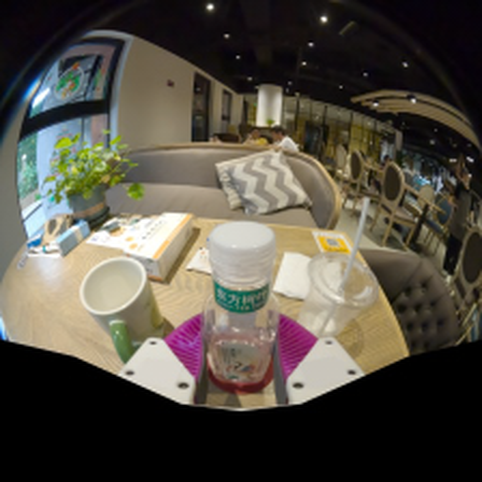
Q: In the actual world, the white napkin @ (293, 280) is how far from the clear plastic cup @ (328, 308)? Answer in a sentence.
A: The distance is about 153 millimetres.
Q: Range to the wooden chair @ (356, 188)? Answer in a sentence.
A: The wooden chair @ (356, 188) sits about 2314 millimetres away.
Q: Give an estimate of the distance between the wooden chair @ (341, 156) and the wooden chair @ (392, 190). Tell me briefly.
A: approx 1850 millimetres
